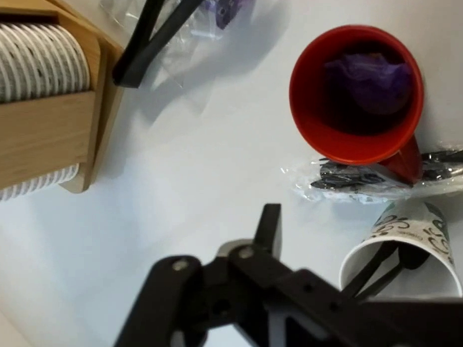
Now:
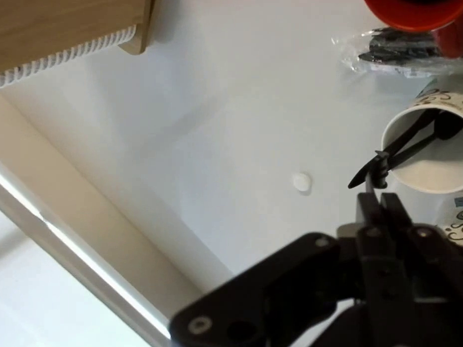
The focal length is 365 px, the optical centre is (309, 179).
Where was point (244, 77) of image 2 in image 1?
[194, 209]
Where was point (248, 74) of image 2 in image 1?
[198, 206]
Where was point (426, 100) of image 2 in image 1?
[383, 230]
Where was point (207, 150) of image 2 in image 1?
hidden
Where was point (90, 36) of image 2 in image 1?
[19, 179]
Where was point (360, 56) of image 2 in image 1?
[312, 183]
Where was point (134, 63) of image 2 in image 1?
[77, 201]
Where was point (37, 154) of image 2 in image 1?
out of view
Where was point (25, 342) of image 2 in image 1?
out of view
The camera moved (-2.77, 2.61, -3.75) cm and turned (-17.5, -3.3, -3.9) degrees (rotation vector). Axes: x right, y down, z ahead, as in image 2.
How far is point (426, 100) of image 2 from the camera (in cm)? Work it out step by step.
Same point in image 1: (383, 230)
Lens distortion: small
Corrected for the turn = (383, 230) rotated by (17.5, 3.3, 3.9) degrees = (406, 123)
Shift in y = 123 - 100 = 23 px
Pixels from centre = 123 - 179 = -56 px
Depth = (focal length * move down - pixels from centre * move ahead) / shift = (365 * 2.61 - (-56) * (-3.75)) / 23 = (952.65 - 210) / 23 = 742.65 / 23 = 32.3 cm
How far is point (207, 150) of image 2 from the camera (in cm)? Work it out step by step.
Same point in image 1: hidden, so can't triangulate
Depth: about 62.3 cm
